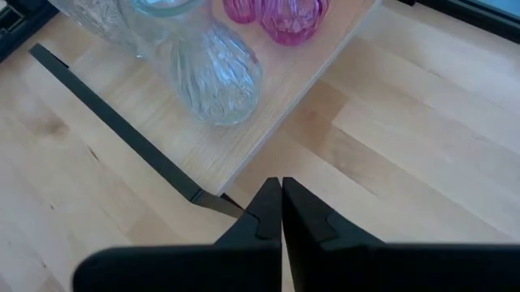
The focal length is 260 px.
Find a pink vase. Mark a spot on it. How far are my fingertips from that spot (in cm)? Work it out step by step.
Where the fingertips would meet: at (284, 188), depth ~ 10.9 cm
Pink vase: at (289, 17), depth ~ 19.2 cm
Ahead = object depth - fingertip depth = 19.2 - 10.9 = 8.3 cm
Right of the fingertips ~ 1.2 cm
Down from the fingertips ~ -11.1 cm
Straight-line distance = sqrt(ahead**2 + right**2 + down**2) = sqrt(8.3**2 + 1.2**2 + (-11.1)**2) = 13.9 cm
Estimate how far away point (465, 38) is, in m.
0.367
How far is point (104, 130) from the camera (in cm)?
40.1
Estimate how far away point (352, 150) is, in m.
0.339
